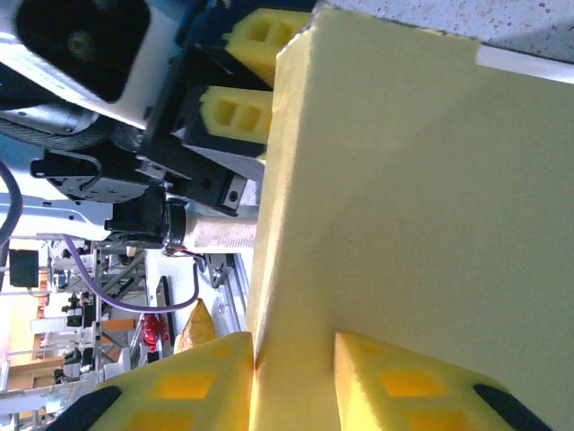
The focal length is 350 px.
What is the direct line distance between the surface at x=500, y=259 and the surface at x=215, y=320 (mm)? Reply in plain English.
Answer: About 450 mm.
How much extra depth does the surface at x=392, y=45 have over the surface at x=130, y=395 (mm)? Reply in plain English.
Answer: The surface at x=392, y=45 sits 32 mm further back.
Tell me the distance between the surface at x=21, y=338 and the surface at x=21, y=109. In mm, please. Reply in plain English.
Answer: Looks like 3853 mm.
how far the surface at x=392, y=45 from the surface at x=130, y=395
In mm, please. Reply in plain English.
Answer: About 100 mm apart.
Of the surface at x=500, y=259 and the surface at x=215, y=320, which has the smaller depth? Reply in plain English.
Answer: The closer one is the surface at x=500, y=259.
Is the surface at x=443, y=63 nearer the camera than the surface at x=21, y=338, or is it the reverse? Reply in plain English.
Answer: That would be the surface at x=443, y=63.
